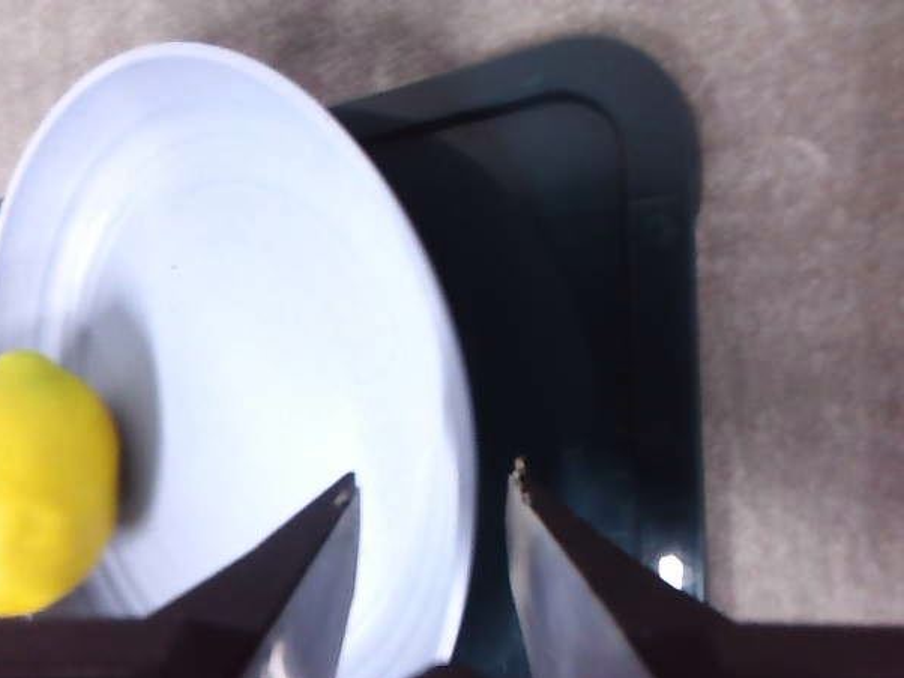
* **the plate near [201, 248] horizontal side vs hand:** left
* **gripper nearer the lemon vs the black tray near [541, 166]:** the black tray
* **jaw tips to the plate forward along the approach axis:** 0.086 m
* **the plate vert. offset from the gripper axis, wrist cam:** 0.032 m up
